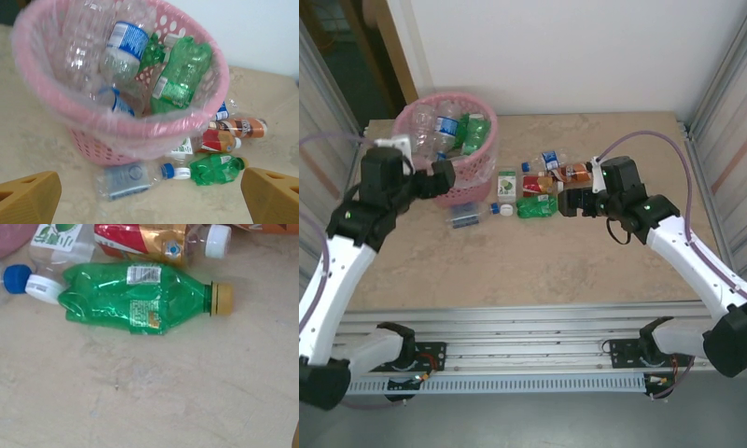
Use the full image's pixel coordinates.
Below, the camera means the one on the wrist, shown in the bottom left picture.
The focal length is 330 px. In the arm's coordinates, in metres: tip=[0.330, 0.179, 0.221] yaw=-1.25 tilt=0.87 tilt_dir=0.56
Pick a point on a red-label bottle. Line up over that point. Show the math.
Red-label bottle: pixel (148, 227)
Where the gripper would land: (197, 435)
Error right in the picture ≈ -0.027 m
Error up in the picture ≈ 0.175 m
Picture right, in the arm's axes = (cos(yaw), sin(yaw)) = (cos(-1.25), sin(-1.25)) = (0.315, -0.949)
Picture up, in the arm's axes = (-sin(yaw), cos(yaw)) = (0.949, 0.315)
Move = error right * picture right + error up * picture up = -0.027 * (0.315, -0.949) + 0.175 * (0.949, 0.315) = (0.158, 0.081) m
Goal = tip + move = (0.330, 0.179) + (0.158, 0.081) = (0.488, 0.260) m
Distance to move = sqrt(0.158^2 + 0.081^2) = 0.178 m
Lined up before the move (within 0.02 m)? 0.178 >= 0.02, so no
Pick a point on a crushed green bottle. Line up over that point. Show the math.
Crushed green bottle: pixel (132, 300)
Where the gripper would land: (197, 435)
Error right in the picture ≈ -0.050 m
Error up in the picture ≈ 0.117 m
Picture right, in the arm's axes = (cos(yaw), sin(yaw)) = (cos(-1.25), sin(-1.25)) = (0.315, -0.949)
Picture up, in the arm's axes = (-sin(yaw), cos(yaw)) = (0.949, 0.315)
Move = error right * picture right + error up * picture up = -0.050 * (0.315, -0.949) + 0.117 * (0.949, 0.315) = (0.095, 0.084) m
Goal = tip + move = (0.330, 0.179) + (0.095, 0.084) = (0.425, 0.263) m
Distance to move = sqrt(0.095^2 + 0.084^2) = 0.127 m
Lined up before the move (within 0.02 m)? 0.127 >= 0.02, so no
